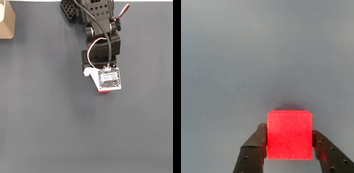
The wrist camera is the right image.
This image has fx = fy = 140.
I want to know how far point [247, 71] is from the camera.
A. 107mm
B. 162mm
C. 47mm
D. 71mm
B
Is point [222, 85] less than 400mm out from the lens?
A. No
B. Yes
B
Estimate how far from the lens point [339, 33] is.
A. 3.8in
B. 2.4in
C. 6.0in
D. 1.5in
C
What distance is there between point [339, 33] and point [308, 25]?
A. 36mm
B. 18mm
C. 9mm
A
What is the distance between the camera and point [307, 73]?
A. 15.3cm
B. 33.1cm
A
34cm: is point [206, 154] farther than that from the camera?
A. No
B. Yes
A
